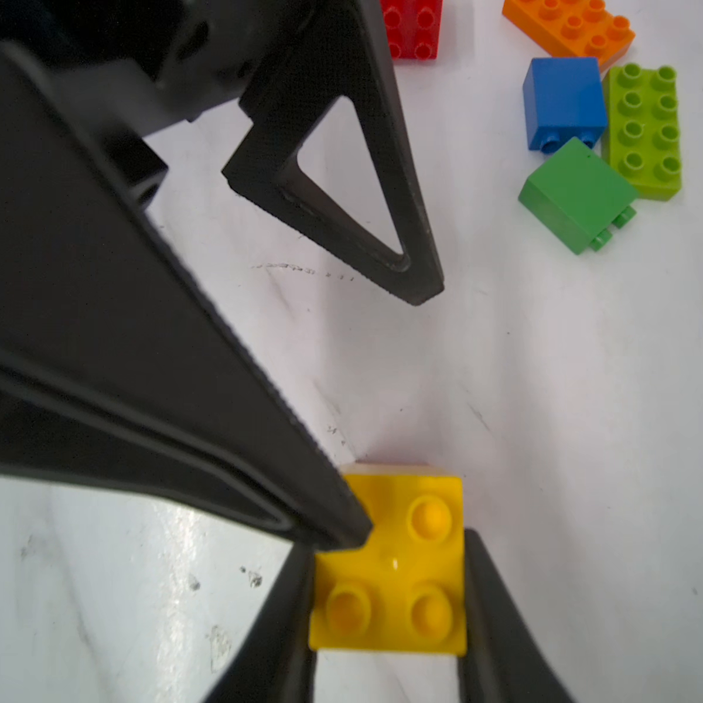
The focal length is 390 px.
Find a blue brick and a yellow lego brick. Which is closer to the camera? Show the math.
Blue brick: pixel (564, 101), depth ≈ 18.3 cm
Yellow lego brick: pixel (388, 599), depth ≈ 7.7 cm
Compare the depths: 7.7 < 18.3
Closer to the camera: yellow lego brick
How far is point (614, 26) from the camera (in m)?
0.196
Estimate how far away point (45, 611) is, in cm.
15.1
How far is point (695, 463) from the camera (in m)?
0.157
